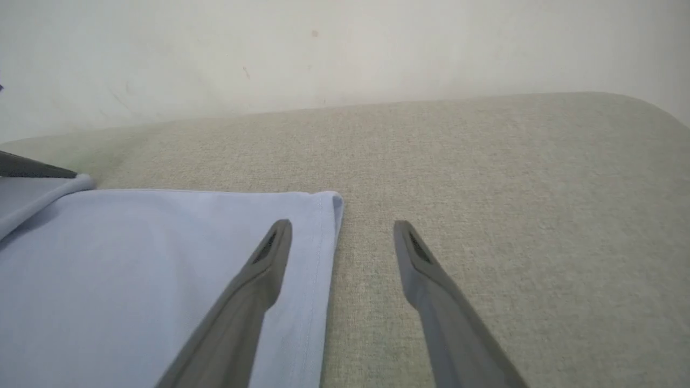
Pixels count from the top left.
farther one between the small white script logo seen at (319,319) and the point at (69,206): No small white script logo in view
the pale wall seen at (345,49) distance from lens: 16in
